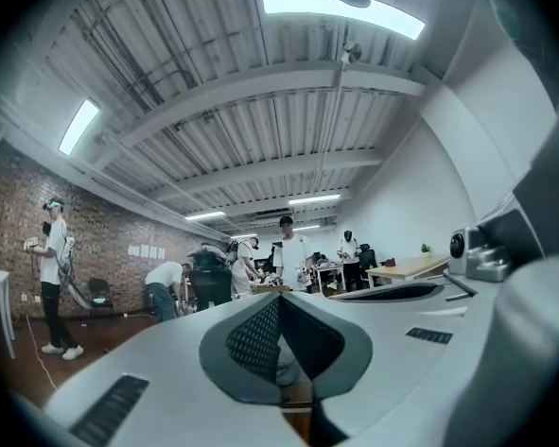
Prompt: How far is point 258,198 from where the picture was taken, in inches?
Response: 166.1 in.

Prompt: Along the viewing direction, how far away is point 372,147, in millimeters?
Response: 2449 mm.

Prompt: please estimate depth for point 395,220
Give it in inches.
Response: 96.3 in.

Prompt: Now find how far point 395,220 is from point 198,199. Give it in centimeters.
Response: 488.7 cm.

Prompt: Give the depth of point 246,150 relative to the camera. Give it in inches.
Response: 90.3 in.

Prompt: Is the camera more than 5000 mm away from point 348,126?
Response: No.

